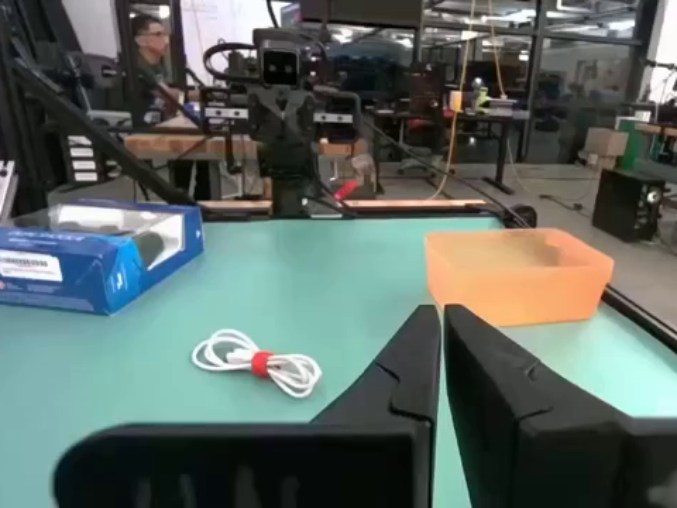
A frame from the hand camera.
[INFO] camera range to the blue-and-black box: 0.429 meters
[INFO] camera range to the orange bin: 0.459 meters
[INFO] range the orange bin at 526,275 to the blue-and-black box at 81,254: 0.432 meters
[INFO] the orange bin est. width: 0.195 meters
